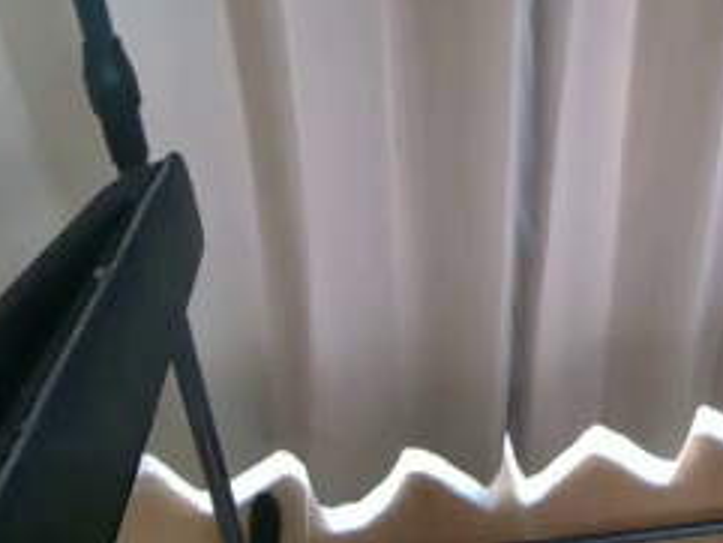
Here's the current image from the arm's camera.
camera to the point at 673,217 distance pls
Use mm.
About 1062 millimetres.

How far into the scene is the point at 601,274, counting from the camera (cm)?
115.4 centimetres from the camera.

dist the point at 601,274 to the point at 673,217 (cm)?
Roughly 12.8 centimetres.

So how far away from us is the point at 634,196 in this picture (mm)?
Estimated at 1077 millimetres.

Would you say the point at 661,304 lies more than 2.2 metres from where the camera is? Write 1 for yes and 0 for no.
0

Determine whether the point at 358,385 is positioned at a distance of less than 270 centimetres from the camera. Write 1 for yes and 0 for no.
1

